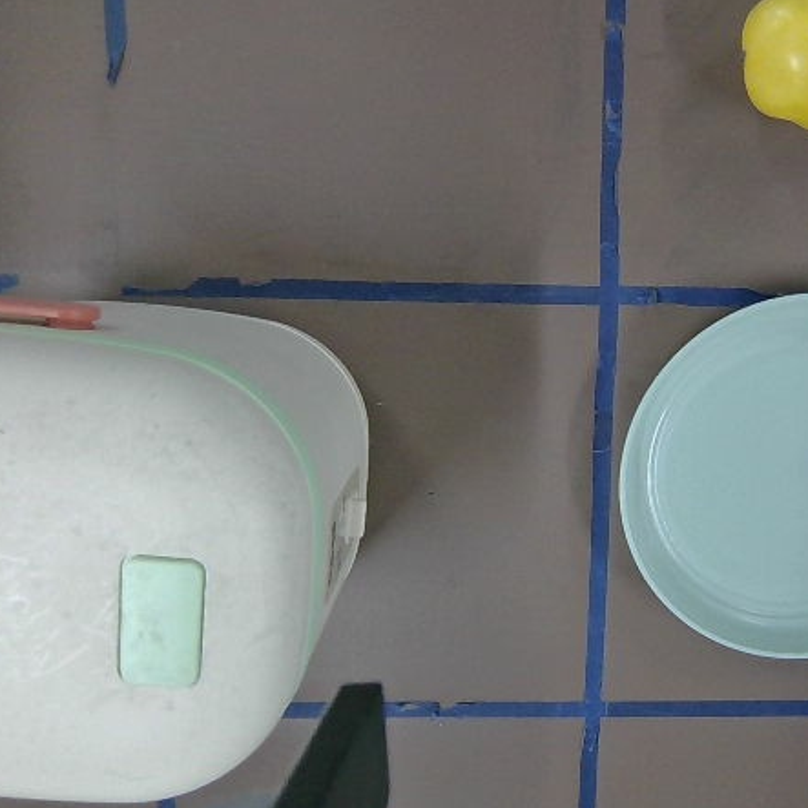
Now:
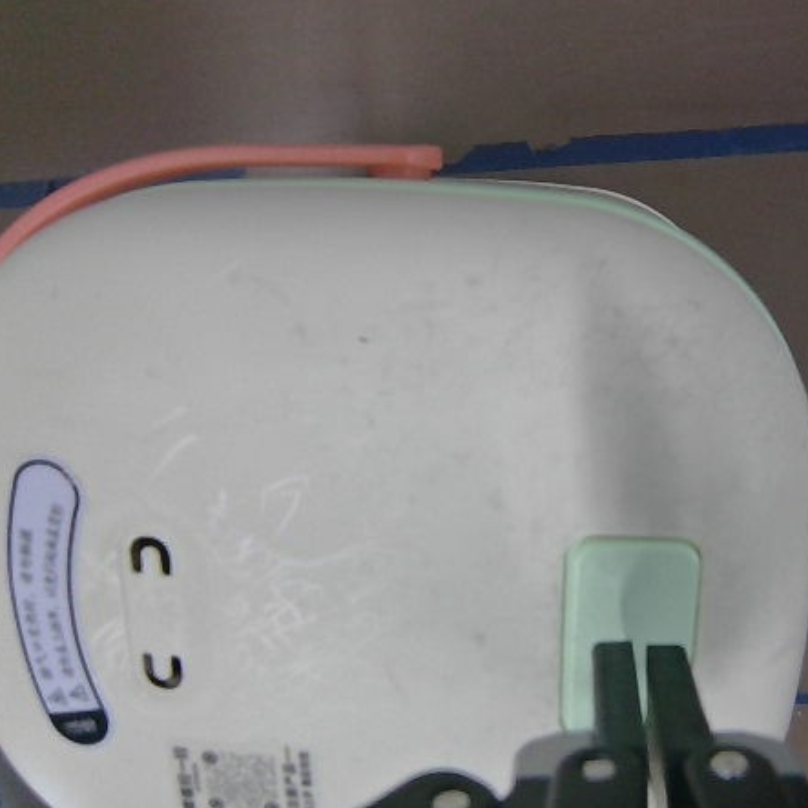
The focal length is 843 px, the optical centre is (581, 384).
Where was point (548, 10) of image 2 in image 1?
[257, 188]
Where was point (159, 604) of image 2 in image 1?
out of view
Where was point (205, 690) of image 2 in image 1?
out of view
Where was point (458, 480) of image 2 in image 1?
[54, 517]
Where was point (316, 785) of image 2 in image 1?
out of view
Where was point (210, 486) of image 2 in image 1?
out of view
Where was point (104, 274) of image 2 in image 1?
out of view
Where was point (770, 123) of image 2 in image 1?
[416, 280]
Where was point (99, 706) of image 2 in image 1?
out of view
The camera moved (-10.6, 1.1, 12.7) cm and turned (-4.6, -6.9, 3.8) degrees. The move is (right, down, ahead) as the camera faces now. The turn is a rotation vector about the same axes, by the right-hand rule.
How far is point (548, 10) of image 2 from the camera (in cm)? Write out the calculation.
Match in image 1: (257, 188)
Lens distortion: small
Without the rotation = (257, 188) rotated by (4.6, 6.9, -3.8) degrees = (349, 143)
Disparity in x = 349 - 548 = -199 px
Pixels from centre = 349 - 581 = -232 px
Depth = (focal length · move right - pixels from centre · move ahead) / disparity = (843 · (-10.6) - (-232) · 12.7) / (-199) = (-8935.8 - (-2946.4)) / (-199) = -5989.4 / (-199) = 30.1 cm
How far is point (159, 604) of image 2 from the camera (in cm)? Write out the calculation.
Match in image 1: out of view, so can't triangulate
Estimated depth ≈ 16.4 cm
